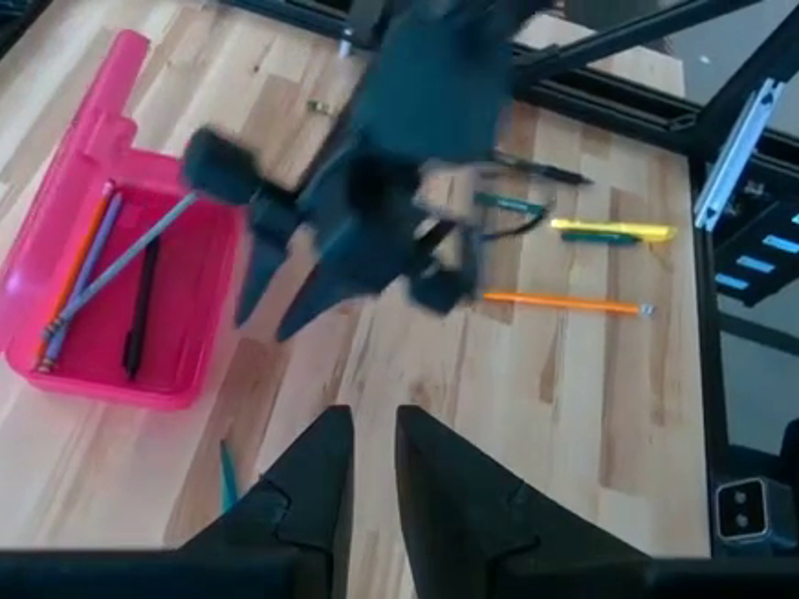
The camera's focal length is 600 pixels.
Does the end effector need a leftward or rightward shift to align with the black pen @ 132,350?
Answer: In the photo, the black pen @ 132,350 is found to the left of the gripper.
Given the gripper's current pointing direction, how far ahead of the fingertips is the black pen @ 132,350?
Answer: The black pen @ 132,350 lies ahead of the gripper tips, along the gripper axis, by 32.9 cm.
